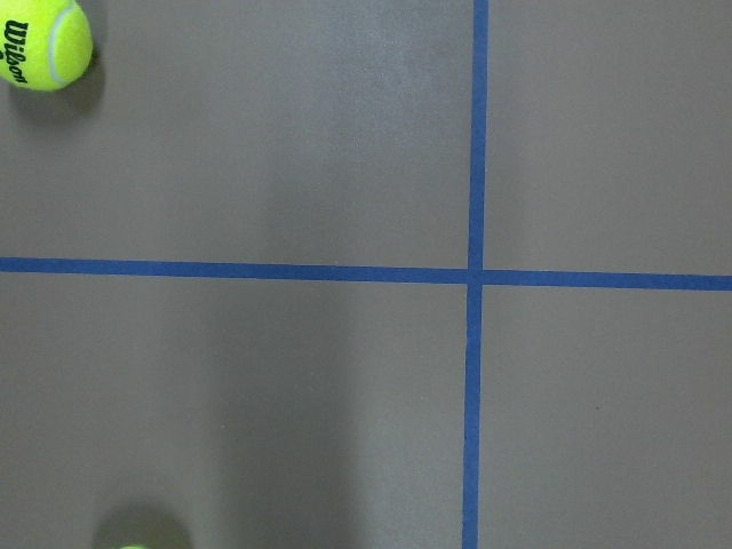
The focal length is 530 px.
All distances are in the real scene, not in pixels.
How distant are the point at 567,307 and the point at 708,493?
153 millimetres

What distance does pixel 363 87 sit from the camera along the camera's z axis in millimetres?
364

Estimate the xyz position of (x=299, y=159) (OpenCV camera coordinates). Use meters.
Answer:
(-0.046, -0.078, 0.363)

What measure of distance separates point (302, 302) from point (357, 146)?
11.3 centimetres

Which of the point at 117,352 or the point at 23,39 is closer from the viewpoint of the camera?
the point at 23,39

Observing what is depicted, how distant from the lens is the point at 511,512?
0.349 metres

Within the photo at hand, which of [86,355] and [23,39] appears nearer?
[23,39]

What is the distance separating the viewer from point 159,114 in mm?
367

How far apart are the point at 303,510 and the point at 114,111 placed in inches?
11.95

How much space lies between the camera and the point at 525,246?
1.165ft

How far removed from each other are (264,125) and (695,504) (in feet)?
1.262

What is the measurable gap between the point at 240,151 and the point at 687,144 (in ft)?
0.996

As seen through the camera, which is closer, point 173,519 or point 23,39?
point 23,39

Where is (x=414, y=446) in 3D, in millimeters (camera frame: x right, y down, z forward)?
(32, 116, 353)

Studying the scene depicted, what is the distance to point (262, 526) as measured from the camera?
0.354m

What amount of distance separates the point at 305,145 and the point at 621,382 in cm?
26.5

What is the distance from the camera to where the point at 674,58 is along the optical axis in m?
0.357

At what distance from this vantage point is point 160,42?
368mm

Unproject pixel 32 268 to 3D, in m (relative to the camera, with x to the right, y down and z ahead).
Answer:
(-0.232, -0.003, 0.366)

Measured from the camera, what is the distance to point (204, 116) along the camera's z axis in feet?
1.201

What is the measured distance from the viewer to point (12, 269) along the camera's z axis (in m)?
0.366
